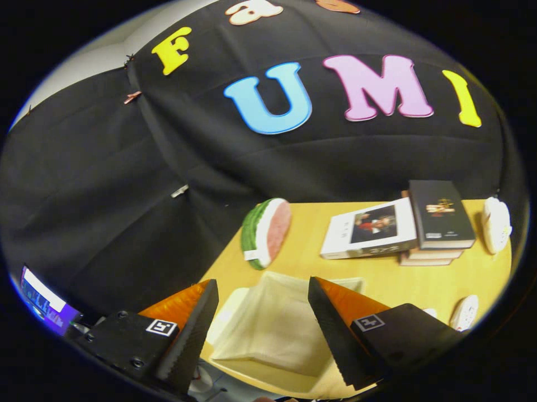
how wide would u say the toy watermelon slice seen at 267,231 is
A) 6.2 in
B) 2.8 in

A

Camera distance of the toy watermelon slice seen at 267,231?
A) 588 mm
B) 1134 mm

A

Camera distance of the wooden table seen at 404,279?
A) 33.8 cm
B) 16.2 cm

A

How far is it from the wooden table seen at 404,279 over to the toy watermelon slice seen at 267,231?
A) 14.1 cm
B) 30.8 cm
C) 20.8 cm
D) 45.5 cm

D

